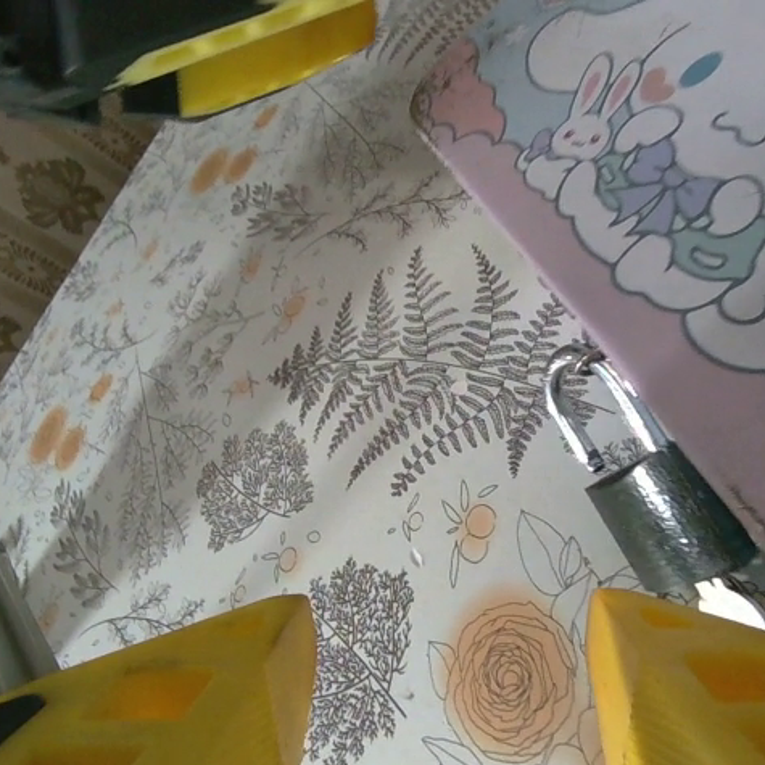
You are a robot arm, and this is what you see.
1. left shift needed to align gripper with the padlock near (662, 512)?
1. No
2. Yes
1
2. How far must the end effector move forward until its tips are level with the padlock near (662, 512)?
1. 0.4 inches
2. 0.8 inches
3. 1.5 inches
3
